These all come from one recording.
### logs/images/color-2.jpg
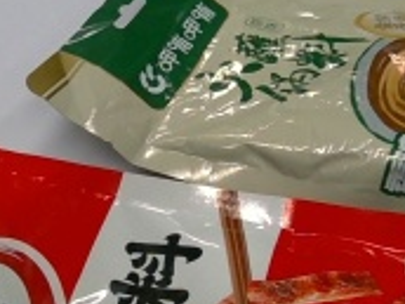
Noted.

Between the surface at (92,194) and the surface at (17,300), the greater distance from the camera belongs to the surface at (92,194).
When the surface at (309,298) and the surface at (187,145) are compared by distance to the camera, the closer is the surface at (309,298).
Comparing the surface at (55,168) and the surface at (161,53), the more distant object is the surface at (161,53).
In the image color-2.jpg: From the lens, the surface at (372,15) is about 22.9 centimeters away.
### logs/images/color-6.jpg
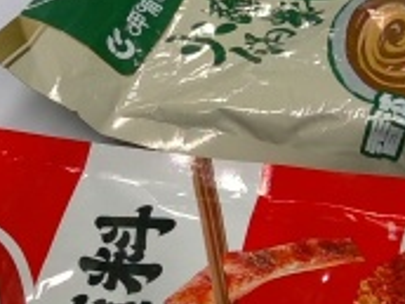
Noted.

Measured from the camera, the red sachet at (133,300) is 13.4 centimeters away.
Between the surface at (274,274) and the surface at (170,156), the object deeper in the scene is the surface at (170,156).
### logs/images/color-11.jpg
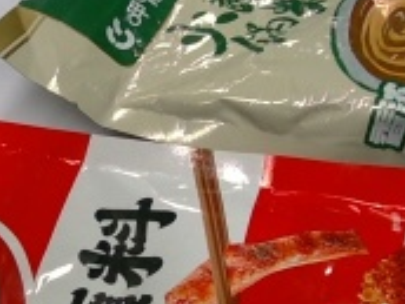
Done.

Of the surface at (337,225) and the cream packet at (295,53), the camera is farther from the cream packet at (295,53).
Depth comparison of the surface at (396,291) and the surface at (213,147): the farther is the surface at (213,147).
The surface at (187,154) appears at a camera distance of 16.0 centimeters.
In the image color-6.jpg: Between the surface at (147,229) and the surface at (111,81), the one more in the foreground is the surface at (147,229).
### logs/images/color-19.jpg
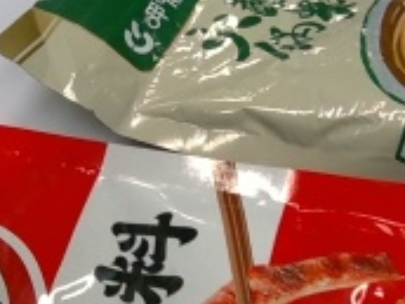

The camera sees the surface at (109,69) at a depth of 17.5 centimeters.
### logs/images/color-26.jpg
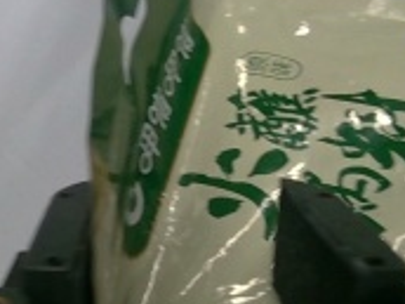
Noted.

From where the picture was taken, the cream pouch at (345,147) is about 13.0 centimeters away.
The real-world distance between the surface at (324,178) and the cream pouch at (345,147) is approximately 1.0 centimeters.
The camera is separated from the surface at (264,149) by 13.2 centimeters.
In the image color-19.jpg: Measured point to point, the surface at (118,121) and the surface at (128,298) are 6.1 centimeters apart.
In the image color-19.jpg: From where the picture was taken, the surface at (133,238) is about 14.3 centimeters away.
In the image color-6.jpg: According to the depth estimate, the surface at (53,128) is 18.6 centimeters from the camera.
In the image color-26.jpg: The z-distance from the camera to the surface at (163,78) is 13.2 centimeters.
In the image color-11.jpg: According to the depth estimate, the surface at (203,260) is 13.4 centimeters from the camera.
